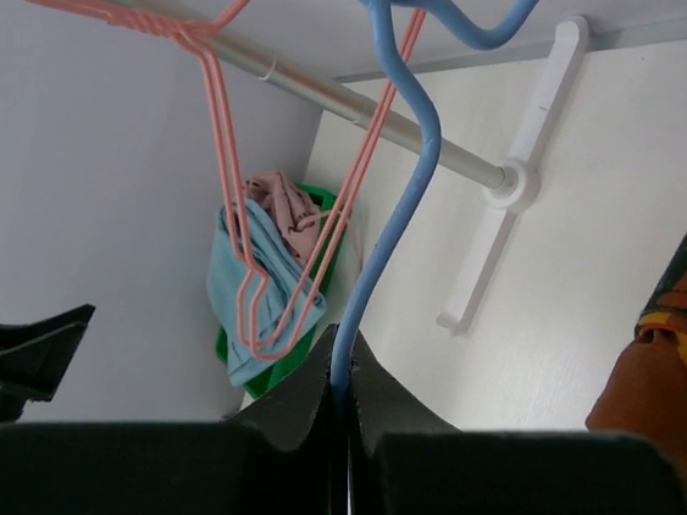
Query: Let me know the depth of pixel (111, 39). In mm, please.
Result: I'd say 771 mm.
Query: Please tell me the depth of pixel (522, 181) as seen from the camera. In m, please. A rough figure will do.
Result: Looks like 0.51 m.
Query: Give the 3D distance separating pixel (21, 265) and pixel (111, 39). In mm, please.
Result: Around 391 mm.
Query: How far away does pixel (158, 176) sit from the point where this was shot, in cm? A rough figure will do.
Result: Approximately 86 cm.
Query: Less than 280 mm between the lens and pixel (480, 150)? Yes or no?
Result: no
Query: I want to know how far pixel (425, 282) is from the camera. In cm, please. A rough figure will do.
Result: Its depth is about 63 cm.
